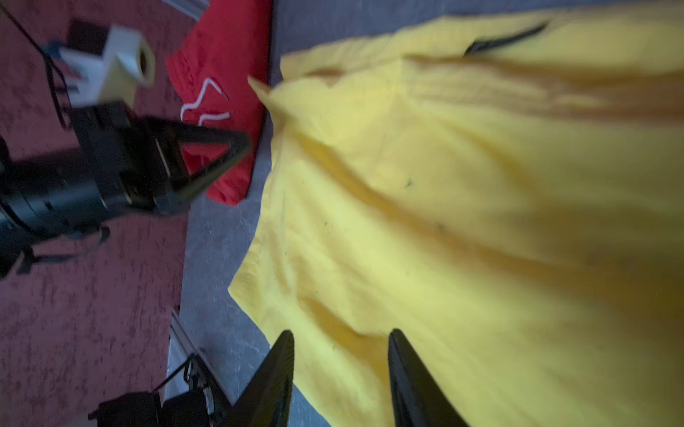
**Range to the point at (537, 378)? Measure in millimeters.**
Roughly 113 millimeters.

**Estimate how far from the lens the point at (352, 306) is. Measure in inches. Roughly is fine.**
The point at (352, 306) sits about 8 inches away.

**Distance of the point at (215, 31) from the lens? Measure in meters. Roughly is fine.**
It's about 0.39 meters away.

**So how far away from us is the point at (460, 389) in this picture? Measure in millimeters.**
Roughly 135 millimeters.

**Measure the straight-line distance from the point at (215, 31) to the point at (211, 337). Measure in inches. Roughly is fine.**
About 19 inches, straight-line.

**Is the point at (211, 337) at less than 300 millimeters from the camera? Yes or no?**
no

